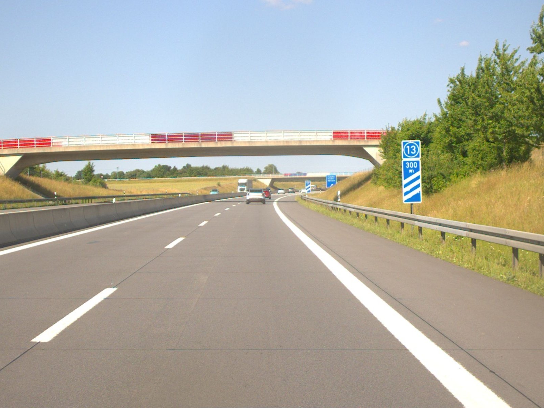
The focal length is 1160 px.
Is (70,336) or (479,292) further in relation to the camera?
(479,292)

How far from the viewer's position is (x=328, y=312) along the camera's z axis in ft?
45.9

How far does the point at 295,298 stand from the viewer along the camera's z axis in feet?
52.0

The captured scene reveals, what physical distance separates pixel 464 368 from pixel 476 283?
8457 mm

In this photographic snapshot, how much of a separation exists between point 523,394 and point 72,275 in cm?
1227

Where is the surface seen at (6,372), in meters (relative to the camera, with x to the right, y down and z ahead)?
(-2.15, 1.36, 9.42)

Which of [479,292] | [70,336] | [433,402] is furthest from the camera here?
[479,292]

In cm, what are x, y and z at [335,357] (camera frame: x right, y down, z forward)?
(56, 135, 1031)

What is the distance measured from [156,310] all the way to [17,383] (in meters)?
5.26

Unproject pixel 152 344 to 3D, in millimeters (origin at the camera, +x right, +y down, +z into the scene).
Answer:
(-1147, 1340, 11161)

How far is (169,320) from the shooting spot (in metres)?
13.4

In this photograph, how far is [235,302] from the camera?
15110 millimetres

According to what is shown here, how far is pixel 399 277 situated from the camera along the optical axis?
19.3 m

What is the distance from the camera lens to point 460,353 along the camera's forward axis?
1067 centimetres

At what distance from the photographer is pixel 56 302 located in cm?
1505

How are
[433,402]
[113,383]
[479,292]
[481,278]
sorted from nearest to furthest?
[433,402], [113,383], [479,292], [481,278]

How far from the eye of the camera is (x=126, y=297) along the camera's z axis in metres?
15.8

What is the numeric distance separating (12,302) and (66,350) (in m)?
4.51

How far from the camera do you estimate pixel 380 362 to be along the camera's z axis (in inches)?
395

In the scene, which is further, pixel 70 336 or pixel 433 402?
pixel 70 336

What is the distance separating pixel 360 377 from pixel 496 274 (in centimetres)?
1123

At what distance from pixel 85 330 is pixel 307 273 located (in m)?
8.31
